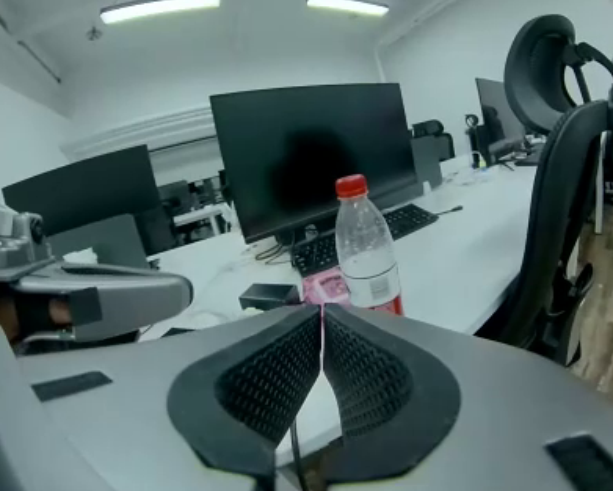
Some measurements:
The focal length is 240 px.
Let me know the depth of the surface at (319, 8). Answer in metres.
2.21
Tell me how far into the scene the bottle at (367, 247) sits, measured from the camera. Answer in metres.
0.24
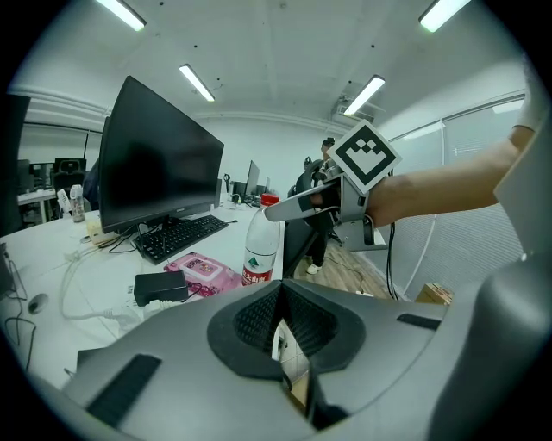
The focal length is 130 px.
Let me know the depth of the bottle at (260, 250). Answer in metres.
0.22
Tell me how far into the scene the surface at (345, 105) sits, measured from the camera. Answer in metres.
2.12
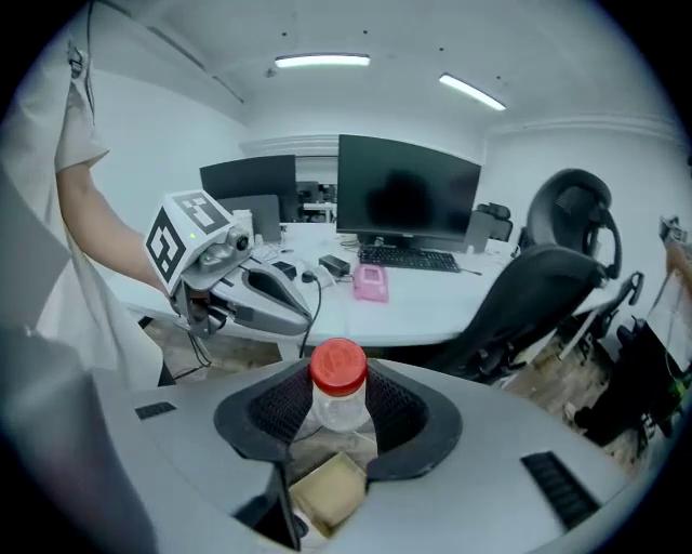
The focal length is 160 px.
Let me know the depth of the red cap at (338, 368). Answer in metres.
0.09
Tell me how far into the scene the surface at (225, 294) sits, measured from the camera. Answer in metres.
0.13
